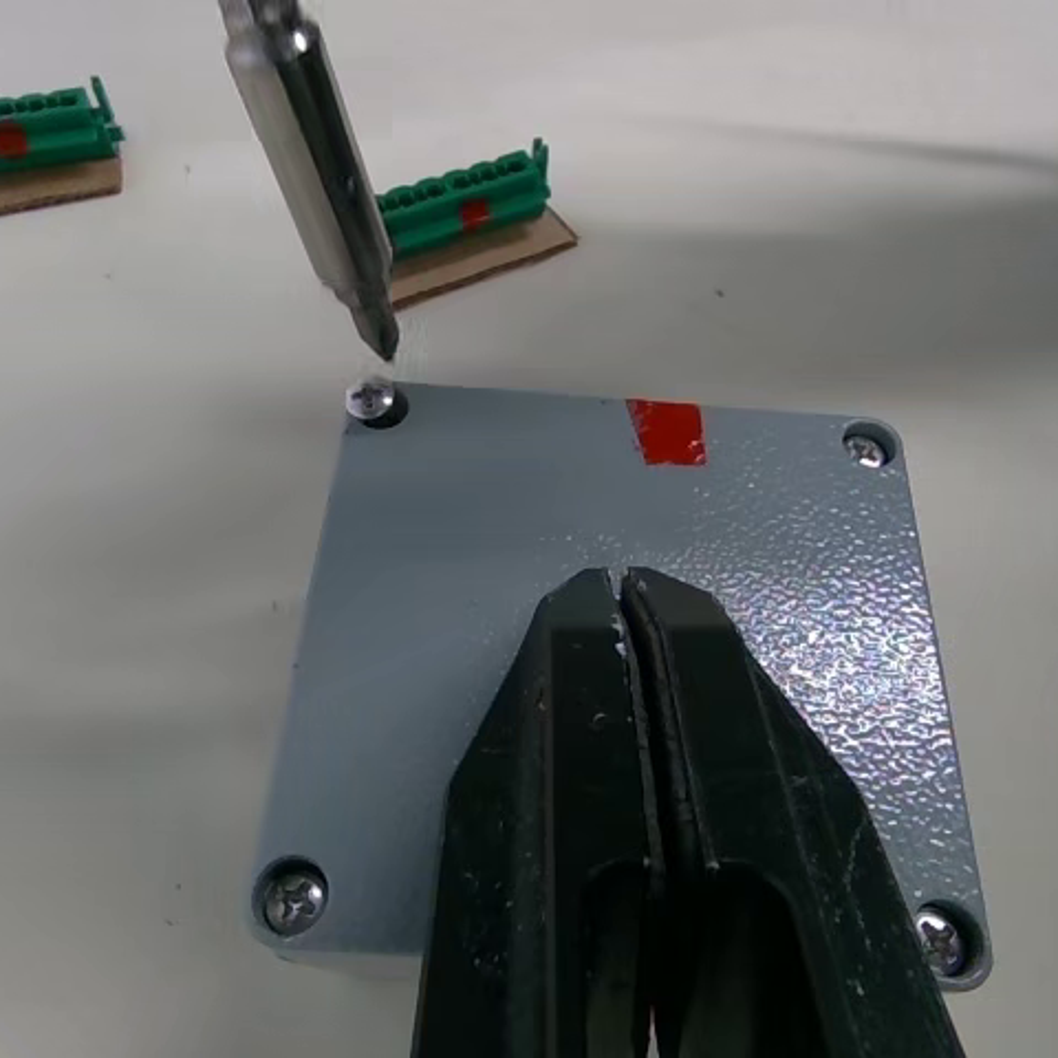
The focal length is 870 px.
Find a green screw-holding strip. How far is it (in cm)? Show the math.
Position in the image: (428, 214)
Opposite edges: (460, 170), (480, 231)
Size in pixels = √((480 − 460)² + (231 − 170)²) = 64 px
Physical size ≈ 1.4 cm
Distance = focal length × physical size ÷ size in pixels = 870 × 1.4 ÷ 64 = 19.0 cm
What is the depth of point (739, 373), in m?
0.199
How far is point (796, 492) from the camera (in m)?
0.114
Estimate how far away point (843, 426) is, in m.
0.121
